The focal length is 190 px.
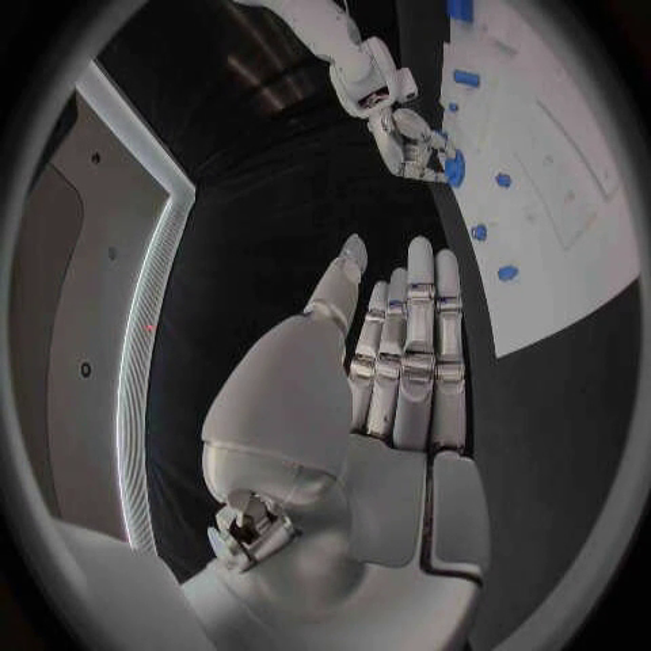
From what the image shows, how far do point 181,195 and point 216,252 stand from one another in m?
1.039

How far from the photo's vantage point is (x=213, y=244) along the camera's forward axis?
1077 millimetres

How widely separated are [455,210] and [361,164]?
83.1cm

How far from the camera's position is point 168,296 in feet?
3.637

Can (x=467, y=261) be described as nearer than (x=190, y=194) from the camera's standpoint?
Yes

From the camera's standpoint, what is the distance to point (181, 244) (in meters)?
1.253

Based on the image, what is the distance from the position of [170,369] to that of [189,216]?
1.219 metres

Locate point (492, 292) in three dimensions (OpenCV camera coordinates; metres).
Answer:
(0.249, -0.042, 0.214)

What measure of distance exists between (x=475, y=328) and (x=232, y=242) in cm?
122.1

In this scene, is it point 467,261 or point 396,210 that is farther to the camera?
point 396,210

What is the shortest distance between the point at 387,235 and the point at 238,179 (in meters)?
1.301

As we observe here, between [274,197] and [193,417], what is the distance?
3.698 ft

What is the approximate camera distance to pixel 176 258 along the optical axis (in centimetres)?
121.5

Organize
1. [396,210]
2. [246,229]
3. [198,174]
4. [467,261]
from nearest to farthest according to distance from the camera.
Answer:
[467,261] → [396,210] → [246,229] → [198,174]

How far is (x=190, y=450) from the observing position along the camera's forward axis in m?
0.728

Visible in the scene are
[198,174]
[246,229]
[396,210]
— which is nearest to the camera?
[396,210]

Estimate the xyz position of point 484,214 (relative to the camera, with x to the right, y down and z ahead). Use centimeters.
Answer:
(24.7, -14.2, 21.1)

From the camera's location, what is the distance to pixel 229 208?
114.4 centimetres

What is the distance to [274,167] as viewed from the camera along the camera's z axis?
1128 millimetres

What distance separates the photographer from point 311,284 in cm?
78.4

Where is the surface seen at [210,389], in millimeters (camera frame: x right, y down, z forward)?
(-589, 253, 787)

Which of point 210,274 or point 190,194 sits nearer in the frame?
point 210,274

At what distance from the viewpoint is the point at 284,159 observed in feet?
3.700
